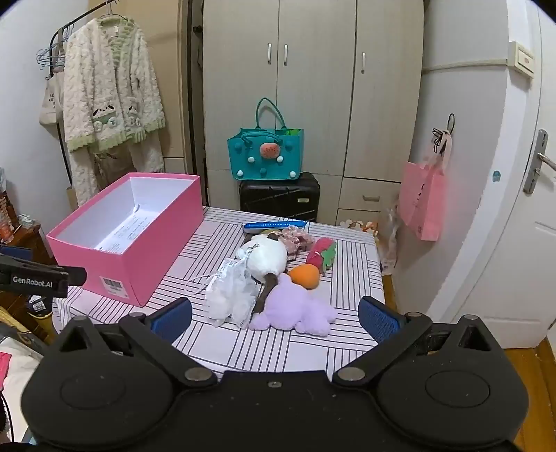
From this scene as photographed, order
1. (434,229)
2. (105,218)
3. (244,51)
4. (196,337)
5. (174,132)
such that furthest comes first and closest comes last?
(174,132) > (244,51) > (434,229) > (105,218) > (196,337)

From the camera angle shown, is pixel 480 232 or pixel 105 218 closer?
pixel 105 218

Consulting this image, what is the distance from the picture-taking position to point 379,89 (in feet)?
3.24

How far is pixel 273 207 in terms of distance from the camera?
44.37 inches

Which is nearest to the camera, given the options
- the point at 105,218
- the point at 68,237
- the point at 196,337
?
the point at 196,337

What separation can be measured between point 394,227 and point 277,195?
0.64 metres

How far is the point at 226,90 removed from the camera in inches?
41.06

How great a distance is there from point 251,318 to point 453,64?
44.65 inches

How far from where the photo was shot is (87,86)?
2.281 ft

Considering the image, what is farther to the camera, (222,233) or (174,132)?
(174,132)

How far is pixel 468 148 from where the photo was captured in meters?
0.65

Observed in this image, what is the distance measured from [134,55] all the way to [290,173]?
974mm

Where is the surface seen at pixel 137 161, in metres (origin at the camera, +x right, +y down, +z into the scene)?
(-0.760, -0.442, 1.251)

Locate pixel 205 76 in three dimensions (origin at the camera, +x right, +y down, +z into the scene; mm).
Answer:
(-320, -768, 1003)

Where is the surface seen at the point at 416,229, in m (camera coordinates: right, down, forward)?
(0.565, -0.048, 0.917)

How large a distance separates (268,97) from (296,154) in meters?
0.32

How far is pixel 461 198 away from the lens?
704 millimetres

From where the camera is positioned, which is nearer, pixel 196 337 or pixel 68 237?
pixel 196 337

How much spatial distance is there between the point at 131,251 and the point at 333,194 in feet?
3.77

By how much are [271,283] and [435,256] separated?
0.80 m

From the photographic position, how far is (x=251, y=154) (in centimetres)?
103.6

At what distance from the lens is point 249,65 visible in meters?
0.97

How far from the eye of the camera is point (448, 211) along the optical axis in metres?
0.79
